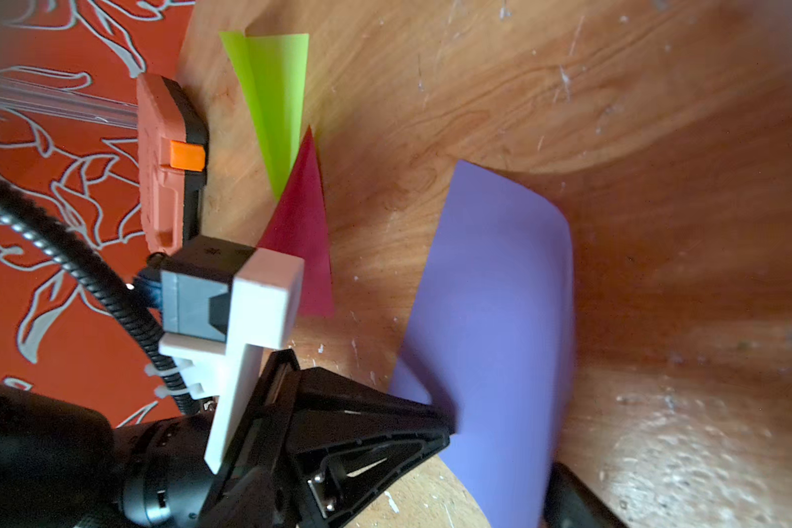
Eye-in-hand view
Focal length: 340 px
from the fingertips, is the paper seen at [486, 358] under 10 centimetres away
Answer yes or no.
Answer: Yes.
